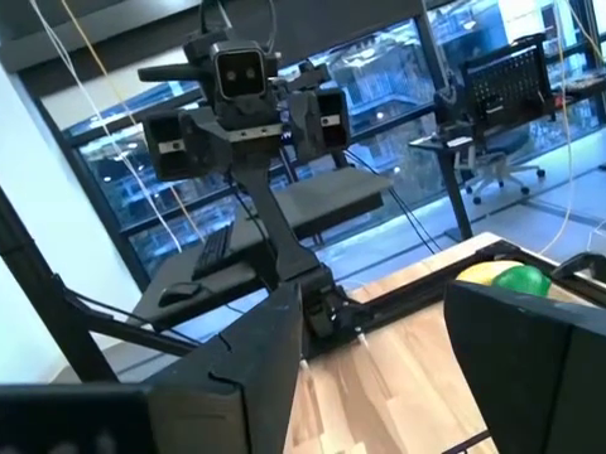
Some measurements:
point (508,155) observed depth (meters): 3.33
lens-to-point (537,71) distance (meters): 2.11
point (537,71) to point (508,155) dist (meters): 1.33
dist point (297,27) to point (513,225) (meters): 2.31
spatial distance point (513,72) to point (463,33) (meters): 1.71
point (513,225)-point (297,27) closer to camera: point (513,225)
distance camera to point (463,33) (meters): 3.52
